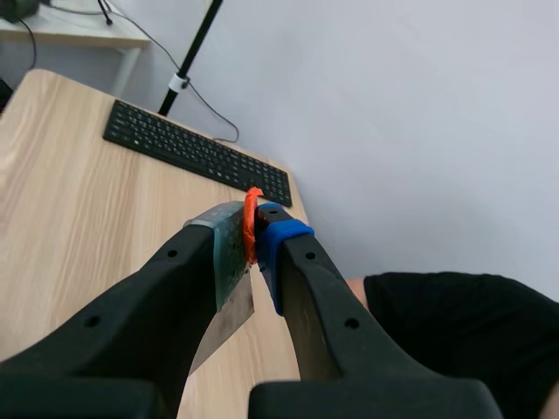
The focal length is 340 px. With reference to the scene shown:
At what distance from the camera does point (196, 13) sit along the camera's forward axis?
0.836 metres

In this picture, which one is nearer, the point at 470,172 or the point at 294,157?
the point at 470,172

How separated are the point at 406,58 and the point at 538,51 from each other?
23.3 centimetres

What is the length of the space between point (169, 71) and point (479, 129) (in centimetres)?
78.7

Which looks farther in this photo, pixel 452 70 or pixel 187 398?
pixel 452 70

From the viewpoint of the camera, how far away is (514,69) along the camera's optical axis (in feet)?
2.130

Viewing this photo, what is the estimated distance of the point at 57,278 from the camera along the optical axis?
0.403m

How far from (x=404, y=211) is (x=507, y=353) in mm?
413

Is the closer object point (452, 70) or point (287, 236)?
point (287, 236)

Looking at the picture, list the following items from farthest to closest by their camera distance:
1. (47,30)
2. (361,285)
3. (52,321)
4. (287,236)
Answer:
(47,30), (361,285), (52,321), (287,236)

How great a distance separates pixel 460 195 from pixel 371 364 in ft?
2.663

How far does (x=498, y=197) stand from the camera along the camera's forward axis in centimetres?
73.9

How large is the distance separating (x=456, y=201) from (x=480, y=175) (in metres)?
0.077

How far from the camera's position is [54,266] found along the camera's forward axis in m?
0.410

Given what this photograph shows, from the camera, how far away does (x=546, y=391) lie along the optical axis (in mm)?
434

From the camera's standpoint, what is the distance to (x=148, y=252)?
50.1cm

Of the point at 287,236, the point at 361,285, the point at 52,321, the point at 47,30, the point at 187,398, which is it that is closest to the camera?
the point at 287,236

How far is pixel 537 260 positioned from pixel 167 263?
900mm

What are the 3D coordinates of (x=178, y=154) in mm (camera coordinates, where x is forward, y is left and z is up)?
(670, 208, 103)

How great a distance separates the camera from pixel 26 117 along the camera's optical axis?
0.528 meters

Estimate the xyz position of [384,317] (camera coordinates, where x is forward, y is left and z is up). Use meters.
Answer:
(0.576, -0.169, -0.186)

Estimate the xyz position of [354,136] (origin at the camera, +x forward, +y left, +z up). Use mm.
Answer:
(817, -166, 169)

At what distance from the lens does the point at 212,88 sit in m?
0.917
